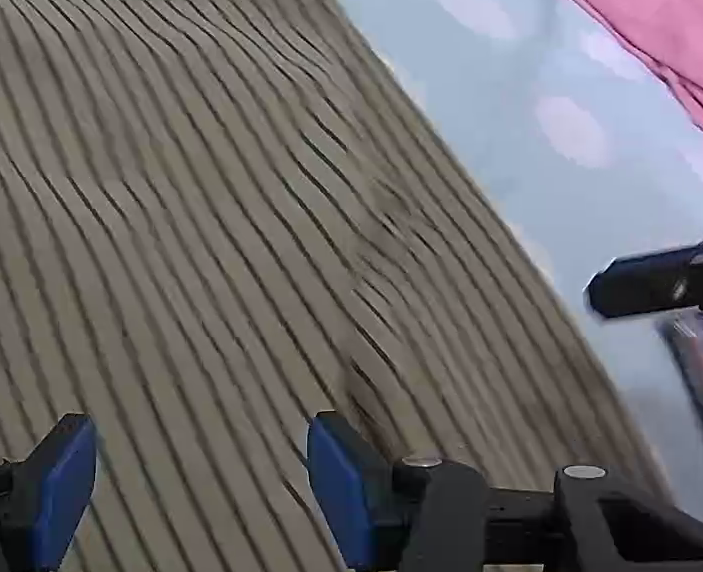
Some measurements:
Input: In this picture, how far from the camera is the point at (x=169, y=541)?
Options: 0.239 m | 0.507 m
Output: 0.239 m
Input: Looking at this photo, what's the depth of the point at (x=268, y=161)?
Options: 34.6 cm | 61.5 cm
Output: 34.6 cm
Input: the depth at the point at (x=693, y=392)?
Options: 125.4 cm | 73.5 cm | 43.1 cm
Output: 43.1 cm
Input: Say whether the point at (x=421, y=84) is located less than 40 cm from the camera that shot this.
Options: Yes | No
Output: No
